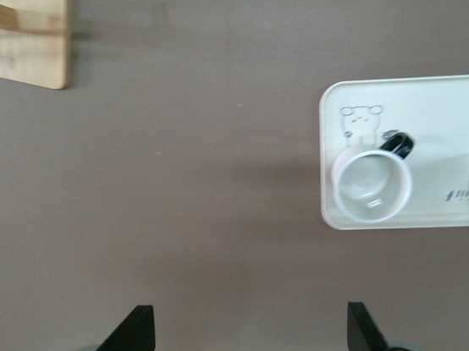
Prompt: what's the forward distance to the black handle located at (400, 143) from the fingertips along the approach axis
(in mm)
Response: 290

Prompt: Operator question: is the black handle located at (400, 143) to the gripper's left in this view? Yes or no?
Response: No.

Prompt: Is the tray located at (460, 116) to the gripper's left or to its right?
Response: right

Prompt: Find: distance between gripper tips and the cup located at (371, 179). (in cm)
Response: 37.1

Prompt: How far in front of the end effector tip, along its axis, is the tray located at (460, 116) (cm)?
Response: 31.0

